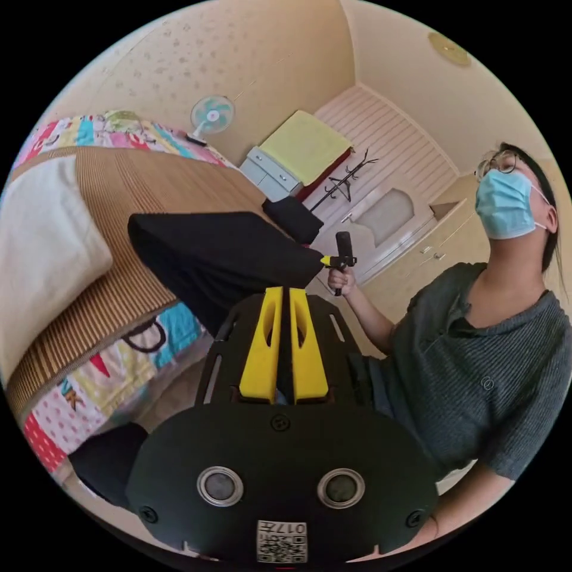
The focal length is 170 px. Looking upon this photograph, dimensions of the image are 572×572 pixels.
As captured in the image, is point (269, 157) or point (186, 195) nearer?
point (186, 195)

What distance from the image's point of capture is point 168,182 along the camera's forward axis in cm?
51.1

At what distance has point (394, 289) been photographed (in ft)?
4.53

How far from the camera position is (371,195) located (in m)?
2.25

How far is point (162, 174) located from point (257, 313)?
857mm

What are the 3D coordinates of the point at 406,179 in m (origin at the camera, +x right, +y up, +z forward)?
(1.961, 1.844, 1.973)

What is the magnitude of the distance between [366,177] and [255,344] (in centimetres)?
304.4

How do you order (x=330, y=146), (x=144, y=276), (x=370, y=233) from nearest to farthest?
(x=144, y=276), (x=330, y=146), (x=370, y=233)

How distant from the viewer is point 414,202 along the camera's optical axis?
82.14 inches

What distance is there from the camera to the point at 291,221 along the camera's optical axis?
3.397ft

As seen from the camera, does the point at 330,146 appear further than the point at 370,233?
No

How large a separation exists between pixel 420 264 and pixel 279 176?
2.09 m

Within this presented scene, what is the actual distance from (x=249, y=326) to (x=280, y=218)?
104.6cm

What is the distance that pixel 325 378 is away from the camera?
0.07 metres

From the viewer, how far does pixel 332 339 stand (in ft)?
0.27

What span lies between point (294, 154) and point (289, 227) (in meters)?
1.86

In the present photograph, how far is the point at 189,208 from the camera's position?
51.8 cm

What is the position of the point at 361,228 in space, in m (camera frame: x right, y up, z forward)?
(1.225, 1.049, 2.525)

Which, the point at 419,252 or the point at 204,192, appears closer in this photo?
the point at 204,192

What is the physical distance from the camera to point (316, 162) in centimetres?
197.4

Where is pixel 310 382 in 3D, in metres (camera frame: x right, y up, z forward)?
(0.009, -0.038, 0.064)

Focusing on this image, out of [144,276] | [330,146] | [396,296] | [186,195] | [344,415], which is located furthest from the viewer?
[330,146]

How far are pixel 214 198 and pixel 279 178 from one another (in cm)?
181.7
